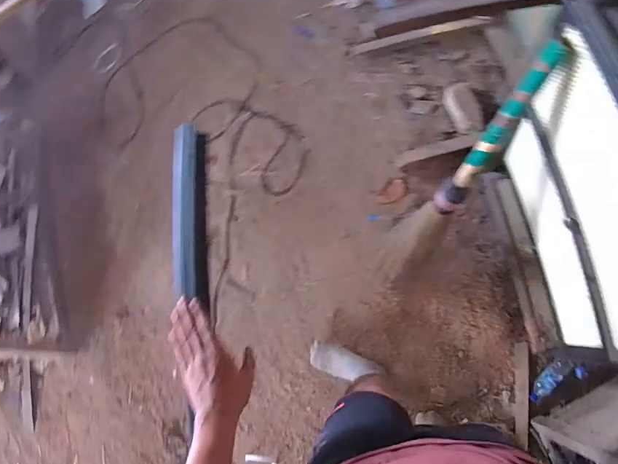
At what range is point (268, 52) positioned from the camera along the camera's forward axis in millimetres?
1782

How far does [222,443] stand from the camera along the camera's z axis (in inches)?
21.54

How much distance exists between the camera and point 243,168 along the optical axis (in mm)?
1683

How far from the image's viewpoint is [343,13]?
171.6 cm

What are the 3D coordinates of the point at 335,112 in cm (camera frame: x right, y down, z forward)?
(9.6, -45.5, 166.9)

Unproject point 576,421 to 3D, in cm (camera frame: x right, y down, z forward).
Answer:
(71.5, 50.2, 96.7)

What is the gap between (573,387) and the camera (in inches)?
47.44

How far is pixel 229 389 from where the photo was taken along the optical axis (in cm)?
60.5

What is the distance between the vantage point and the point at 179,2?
1.974 metres

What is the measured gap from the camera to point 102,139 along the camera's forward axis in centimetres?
181.6

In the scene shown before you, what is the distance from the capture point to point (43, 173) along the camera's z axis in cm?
177.4

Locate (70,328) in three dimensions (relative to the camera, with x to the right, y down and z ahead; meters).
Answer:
(-0.964, 0.363, 1.582)
